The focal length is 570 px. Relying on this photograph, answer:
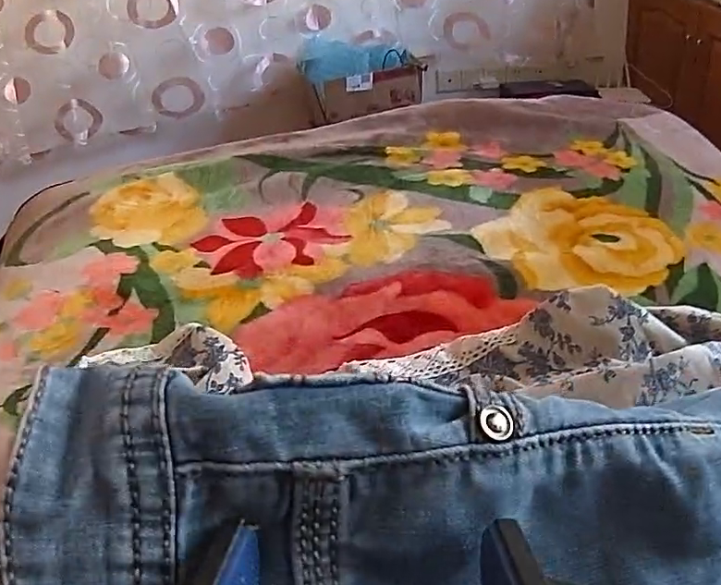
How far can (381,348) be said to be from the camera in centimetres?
65.0

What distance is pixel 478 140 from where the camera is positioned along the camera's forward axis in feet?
3.523

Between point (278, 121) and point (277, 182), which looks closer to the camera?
point (277, 182)

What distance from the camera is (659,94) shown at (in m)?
1.767

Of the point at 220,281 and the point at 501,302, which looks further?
the point at 220,281

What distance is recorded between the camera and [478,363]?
1.920ft

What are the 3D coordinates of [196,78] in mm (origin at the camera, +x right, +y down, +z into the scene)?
(-505, -683, 1646)

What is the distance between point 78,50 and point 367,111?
2.988 feet

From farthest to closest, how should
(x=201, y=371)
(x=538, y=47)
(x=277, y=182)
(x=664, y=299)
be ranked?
(x=538, y=47) → (x=277, y=182) → (x=664, y=299) → (x=201, y=371)

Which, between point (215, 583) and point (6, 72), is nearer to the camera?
point (215, 583)

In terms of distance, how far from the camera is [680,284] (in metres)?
0.707

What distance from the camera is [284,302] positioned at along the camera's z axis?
2.432 feet

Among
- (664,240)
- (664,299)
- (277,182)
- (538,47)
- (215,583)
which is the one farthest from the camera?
(538,47)

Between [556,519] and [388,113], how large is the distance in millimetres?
1115

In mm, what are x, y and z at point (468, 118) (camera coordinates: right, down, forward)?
(215, -360, 1115)

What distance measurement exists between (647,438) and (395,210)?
77.9 cm

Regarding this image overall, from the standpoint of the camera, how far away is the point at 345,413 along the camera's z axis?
12.4 centimetres

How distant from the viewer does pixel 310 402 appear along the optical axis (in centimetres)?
12.3

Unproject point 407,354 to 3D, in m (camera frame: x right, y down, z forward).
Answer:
(0.052, 0.069, 0.638)

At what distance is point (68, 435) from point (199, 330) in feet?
1.773

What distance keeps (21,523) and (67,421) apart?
0.025 m

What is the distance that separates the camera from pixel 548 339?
0.561 metres

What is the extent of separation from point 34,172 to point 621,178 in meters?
1.725
